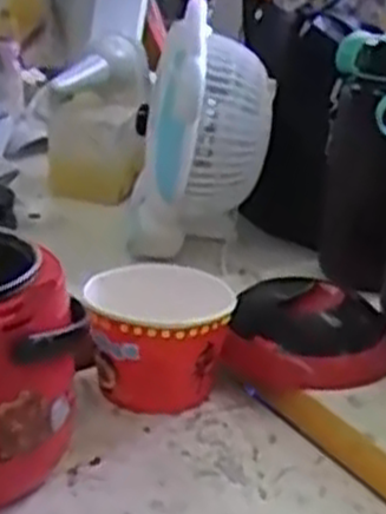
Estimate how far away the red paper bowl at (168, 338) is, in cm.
83.6
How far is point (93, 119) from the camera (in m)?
1.243
